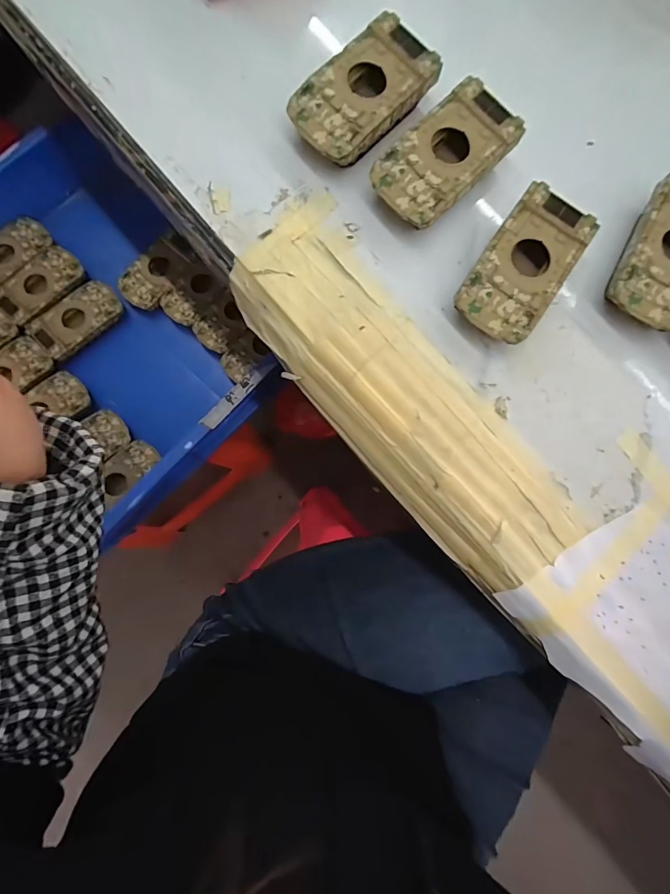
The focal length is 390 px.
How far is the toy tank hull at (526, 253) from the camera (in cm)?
24.8
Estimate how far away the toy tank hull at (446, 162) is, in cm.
25.3
